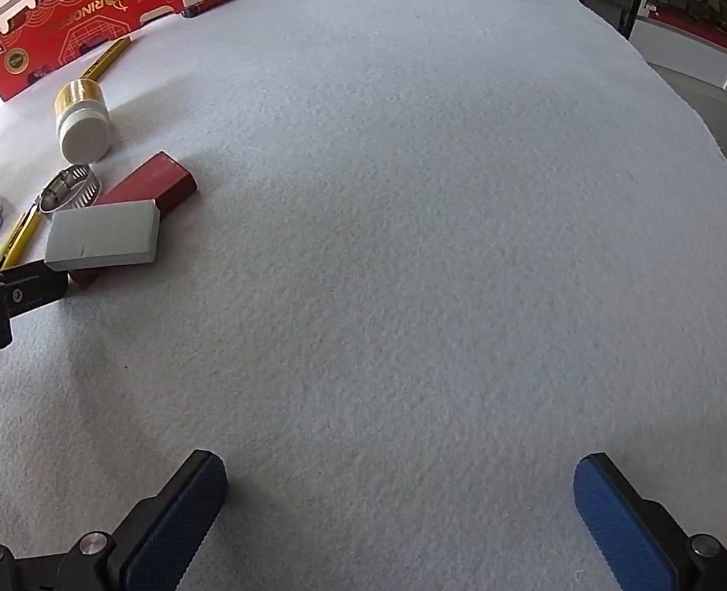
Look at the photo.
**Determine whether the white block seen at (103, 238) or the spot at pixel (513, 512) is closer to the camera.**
the spot at pixel (513, 512)

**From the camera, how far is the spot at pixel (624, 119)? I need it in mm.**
188 mm

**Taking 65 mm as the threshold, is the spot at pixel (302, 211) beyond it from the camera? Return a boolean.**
true

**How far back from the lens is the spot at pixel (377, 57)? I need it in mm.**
223 mm

